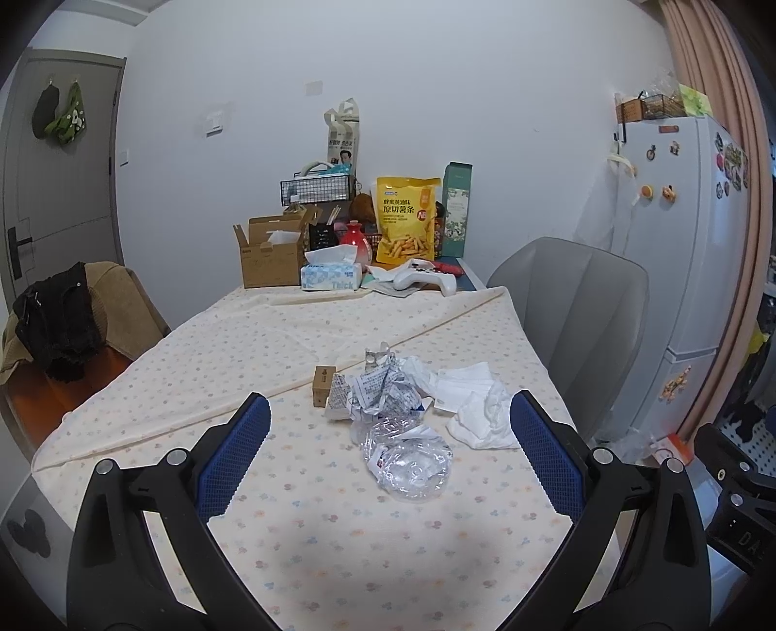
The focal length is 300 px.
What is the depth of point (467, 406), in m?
0.313
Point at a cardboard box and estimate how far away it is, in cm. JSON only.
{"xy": [321, 382], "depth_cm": 35.0}
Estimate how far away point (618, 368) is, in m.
0.462
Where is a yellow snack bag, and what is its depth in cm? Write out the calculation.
Location: (405, 202)
Edge pixels: (378, 220), (434, 221)
Apparent size = sqrt((434 - 378)^2 + (221 - 220)^2) = 56 px
True size: about 18.1 cm
Depth = focal length * true size / apparent size = 300 * 18.1 / 56 = 97.0 cm
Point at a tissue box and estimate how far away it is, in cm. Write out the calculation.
Location: (327, 277)
Edge pixels: (300, 277), (361, 276)
Apparent size = sqrt((361 - 300)^2 + (277 - 276)^2) = 61 px
True size: about 14.7 cm
Depth = focal length * true size / apparent size = 300 * 14.7 / 61 = 72.3 cm
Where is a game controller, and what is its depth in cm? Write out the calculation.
Location: (445, 281)
Edge pixels: (395, 277), (456, 286)
Apparent size = sqrt((456 - 395)^2 + (286 - 277)^2) = 62 px
True size: about 14.8 cm
Depth = focal length * true size / apparent size = 300 * 14.8 / 62 = 71.6 cm
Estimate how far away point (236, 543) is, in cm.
17.0
